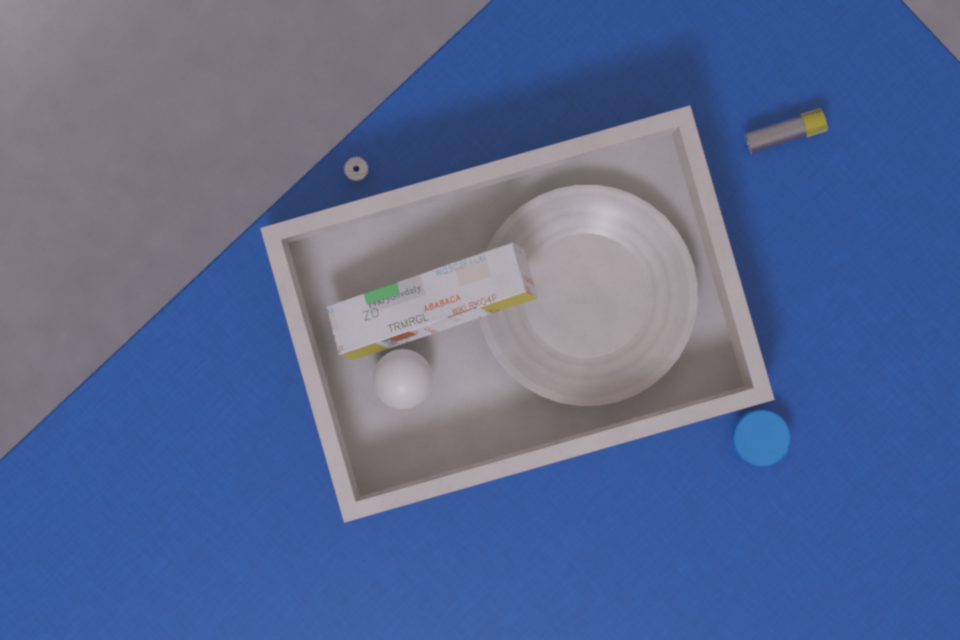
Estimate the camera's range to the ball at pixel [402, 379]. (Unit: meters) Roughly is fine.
2.0 m.
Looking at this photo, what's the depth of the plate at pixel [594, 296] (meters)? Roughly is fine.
2.0 m.
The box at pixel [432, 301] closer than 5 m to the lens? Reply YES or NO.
YES.
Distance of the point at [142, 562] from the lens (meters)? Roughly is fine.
2.0 m.
